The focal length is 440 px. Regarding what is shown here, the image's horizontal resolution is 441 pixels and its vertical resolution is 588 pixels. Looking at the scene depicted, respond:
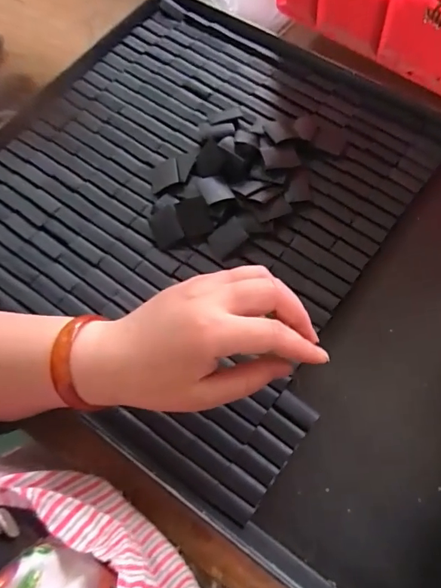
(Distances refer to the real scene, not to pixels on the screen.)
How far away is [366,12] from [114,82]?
0.838 ft

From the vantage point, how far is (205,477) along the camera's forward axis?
312 millimetres

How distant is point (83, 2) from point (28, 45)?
80 millimetres

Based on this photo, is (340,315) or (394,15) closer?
(340,315)

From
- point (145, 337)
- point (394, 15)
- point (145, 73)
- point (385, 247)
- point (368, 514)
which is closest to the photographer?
point (145, 337)

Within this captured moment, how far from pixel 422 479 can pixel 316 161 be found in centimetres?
28.2

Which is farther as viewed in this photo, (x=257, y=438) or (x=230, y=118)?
(x=230, y=118)

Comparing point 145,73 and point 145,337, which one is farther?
point 145,73

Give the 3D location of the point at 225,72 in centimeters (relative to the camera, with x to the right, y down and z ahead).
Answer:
(1.4, -22.2, 46.9)

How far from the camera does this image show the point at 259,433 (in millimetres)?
315

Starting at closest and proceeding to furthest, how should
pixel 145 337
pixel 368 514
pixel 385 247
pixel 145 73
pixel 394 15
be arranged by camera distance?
1. pixel 145 337
2. pixel 368 514
3. pixel 385 247
4. pixel 394 15
5. pixel 145 73

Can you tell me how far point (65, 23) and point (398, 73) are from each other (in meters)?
0.374

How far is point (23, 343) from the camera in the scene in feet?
0.985

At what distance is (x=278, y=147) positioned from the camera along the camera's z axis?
0.394 meters

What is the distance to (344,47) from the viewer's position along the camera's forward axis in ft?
1.469

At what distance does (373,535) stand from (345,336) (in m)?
0.149

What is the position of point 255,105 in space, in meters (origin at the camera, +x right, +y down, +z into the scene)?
(0.042, -0.180, 0.442)

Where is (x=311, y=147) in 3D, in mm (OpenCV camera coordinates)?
(87, -128, 394)

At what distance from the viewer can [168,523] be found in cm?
32.8

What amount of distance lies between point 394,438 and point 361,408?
34 mm

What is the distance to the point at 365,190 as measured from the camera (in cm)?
38.0

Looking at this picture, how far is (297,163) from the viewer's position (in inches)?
15.15

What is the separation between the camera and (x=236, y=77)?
1.520 ft
